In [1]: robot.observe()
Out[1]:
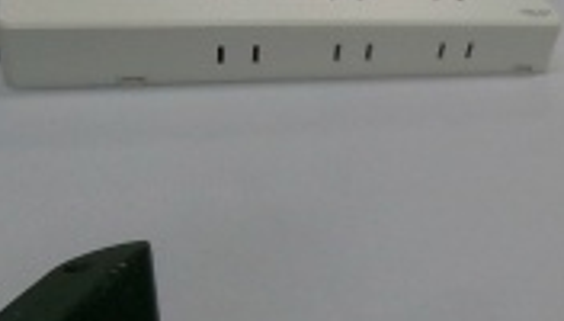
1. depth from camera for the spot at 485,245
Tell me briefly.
Roughly 21.9 cm from the viewpoint.
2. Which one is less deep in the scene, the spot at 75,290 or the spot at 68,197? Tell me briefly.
Closer: the spot at 75,290
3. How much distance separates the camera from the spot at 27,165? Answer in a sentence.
The spot at 27,165 sits about 23.0 cm away.
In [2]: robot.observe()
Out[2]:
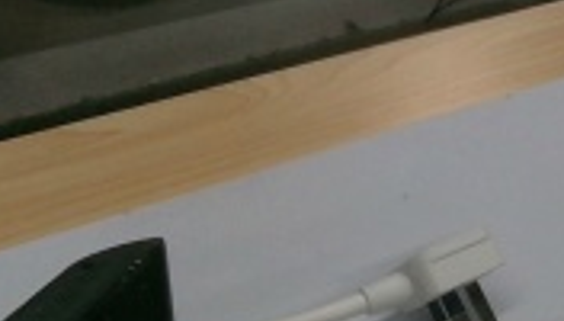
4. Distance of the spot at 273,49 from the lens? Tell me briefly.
Approximately 157.3 cm.
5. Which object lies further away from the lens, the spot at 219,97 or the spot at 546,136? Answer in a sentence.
The spot at 219,97 lies farther out.
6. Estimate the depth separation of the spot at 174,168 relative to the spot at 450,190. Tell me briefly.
Looks like 5.2 cm.
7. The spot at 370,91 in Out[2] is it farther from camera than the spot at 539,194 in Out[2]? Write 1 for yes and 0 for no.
1
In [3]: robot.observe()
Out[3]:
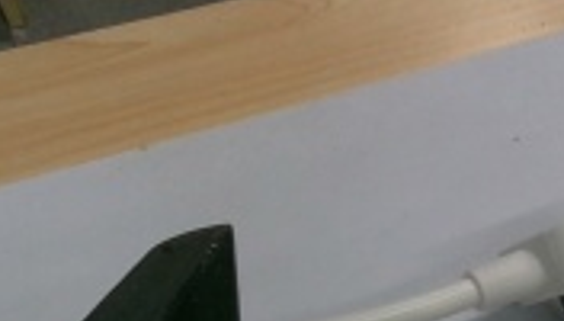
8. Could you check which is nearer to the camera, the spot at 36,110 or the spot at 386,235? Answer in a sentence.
The spot at 386,235 is nearer.
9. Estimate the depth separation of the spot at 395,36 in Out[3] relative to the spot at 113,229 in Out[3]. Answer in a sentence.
The spot at 395,36 in Out[3] is farther by 9.0 cm.
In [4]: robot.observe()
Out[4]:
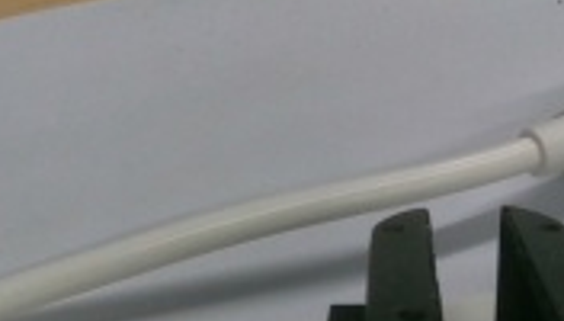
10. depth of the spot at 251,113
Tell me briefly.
Depth: 17.7 cm.
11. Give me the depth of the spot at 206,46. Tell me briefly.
19.2 cm, roughly.
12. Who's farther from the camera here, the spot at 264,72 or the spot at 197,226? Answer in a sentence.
That's the spot at 264,72.
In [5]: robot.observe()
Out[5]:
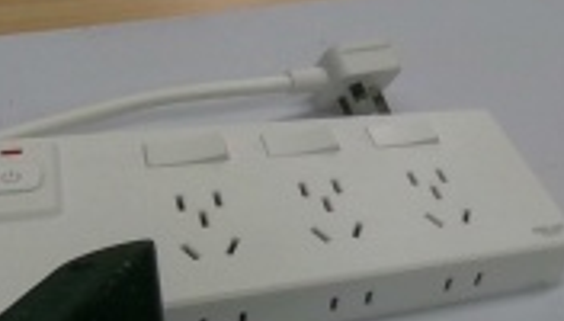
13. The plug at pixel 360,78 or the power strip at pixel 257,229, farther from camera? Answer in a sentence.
The plug is the more distant one.
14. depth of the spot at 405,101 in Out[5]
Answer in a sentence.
It's about 35.7 cm away.
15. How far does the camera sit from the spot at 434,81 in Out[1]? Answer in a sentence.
That's 28.6 cm.
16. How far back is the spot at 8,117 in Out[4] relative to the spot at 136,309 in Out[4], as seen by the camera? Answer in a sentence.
It's 3.2 cm farther away.
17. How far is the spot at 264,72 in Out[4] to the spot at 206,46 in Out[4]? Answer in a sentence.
They're about 1.8 cm apart.
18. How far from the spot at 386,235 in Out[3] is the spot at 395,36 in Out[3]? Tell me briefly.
Straight line: 12.6 cm.
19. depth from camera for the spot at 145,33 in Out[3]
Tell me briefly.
About 31.4 cm.
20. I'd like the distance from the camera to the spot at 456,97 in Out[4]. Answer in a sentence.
It's roughly 17.9 cm from the lens.
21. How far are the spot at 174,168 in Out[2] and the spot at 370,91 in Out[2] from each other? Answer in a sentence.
I get 12.2 cm.
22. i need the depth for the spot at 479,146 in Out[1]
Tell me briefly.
Somewhere near 25.7 cm.
